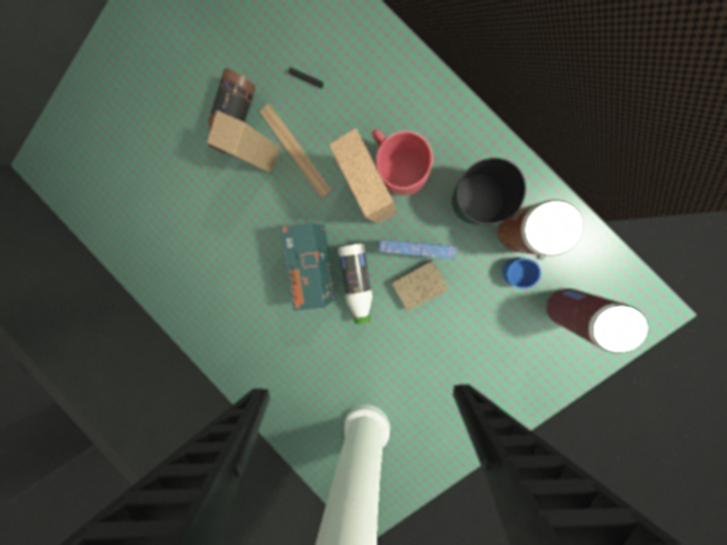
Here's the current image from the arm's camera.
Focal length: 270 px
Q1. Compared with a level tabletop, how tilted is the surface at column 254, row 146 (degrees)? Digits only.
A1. 90

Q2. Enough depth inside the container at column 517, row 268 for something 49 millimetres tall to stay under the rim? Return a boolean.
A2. False

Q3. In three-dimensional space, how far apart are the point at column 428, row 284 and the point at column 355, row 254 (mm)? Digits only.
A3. 137

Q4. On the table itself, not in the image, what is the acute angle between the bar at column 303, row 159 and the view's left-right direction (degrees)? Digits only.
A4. 54

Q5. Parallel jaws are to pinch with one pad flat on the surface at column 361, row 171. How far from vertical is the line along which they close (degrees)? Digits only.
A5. 0

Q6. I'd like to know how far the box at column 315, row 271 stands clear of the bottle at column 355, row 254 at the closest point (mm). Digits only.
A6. 25

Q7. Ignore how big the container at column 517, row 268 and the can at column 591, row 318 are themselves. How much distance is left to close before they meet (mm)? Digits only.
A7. 42

